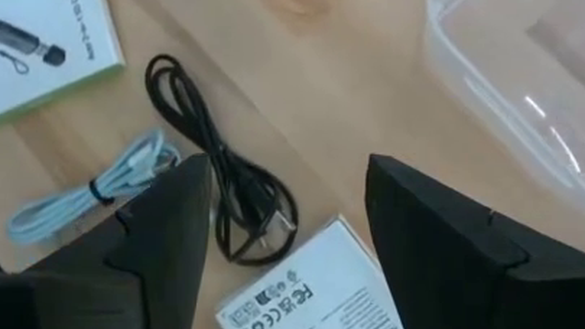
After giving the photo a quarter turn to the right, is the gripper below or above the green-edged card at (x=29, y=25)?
below

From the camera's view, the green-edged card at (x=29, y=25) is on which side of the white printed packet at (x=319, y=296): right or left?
left

